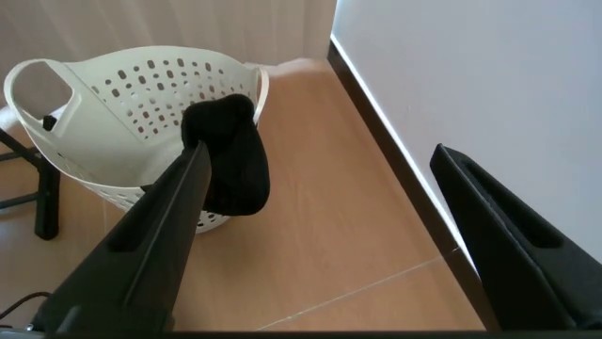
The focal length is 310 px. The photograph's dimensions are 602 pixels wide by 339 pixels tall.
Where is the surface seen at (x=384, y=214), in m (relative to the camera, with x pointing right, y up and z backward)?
(0.231, -0.121, -0.826)

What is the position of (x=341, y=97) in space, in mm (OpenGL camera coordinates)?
(147, 245, -1038)

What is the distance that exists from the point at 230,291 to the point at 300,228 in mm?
226

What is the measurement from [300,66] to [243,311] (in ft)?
2.674

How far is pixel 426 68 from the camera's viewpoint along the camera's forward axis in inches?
26.16

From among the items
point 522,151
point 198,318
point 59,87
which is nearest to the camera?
point 522,151

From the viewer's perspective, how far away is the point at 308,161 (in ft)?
2.959

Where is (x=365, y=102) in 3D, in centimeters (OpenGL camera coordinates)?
(20.7, 21.0, -94.8)

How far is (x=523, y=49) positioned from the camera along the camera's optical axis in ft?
1.500

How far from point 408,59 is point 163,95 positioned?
0.609 metres

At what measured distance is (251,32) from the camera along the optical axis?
93.1 centimetres

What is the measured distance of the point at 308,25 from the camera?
0.977 m

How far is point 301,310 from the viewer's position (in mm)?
688

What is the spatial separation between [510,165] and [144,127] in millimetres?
828

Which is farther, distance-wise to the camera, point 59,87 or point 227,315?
point 59,87

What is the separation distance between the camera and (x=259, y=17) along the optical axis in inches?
35.31

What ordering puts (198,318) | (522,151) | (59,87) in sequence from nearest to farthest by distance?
(522,151)
(198,318)
(59,87)

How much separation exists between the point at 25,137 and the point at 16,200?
9.17 inches

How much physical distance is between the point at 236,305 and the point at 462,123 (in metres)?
0.622

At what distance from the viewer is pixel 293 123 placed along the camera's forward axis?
3.188ft

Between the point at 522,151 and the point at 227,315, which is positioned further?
the point at 227,315

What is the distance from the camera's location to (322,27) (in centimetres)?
98.7

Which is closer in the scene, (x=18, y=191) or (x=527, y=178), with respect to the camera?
(x=527, y=178)
